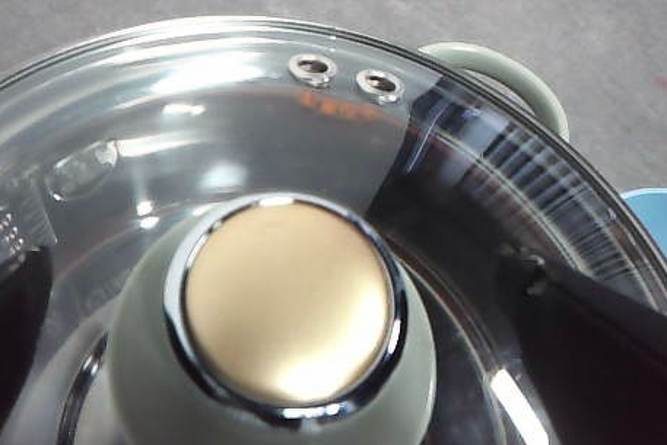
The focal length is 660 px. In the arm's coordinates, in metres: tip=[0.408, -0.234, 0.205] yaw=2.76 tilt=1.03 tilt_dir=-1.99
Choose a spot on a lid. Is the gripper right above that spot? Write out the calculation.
Lid: pixel (137, 129)
Going straight down, the gripper lands at: (275, 263)
Offset right in the picture ≈ -0.042 m
Offset up in the picture ≈ 0.073 m
Picture right, in the arm's axes = (cos(yaw), sin(yaw)) = (cos(2.76), sin(2.76)) = (-0.928, 0.372)
Picture up, in the arm's axes = (-sin(yaw), cos(yaw)) = (-0.372, -0.928)
Move = offset right · picture right + offset up · picture up = -0.042 · (-0.928, 0.372) + 0.073 · (-0.372, -0.928) = (0.012, -0.083) m
Goal = tip + move = (0.408, -0.234) + (0.012, -0.083) = (0.420, -0.317) m
Distance to move = √(0.012² + (-0.083)²) = 0.084 m
Lined up (within 0.02 m)? 0.084 ≥ 0.02, so no
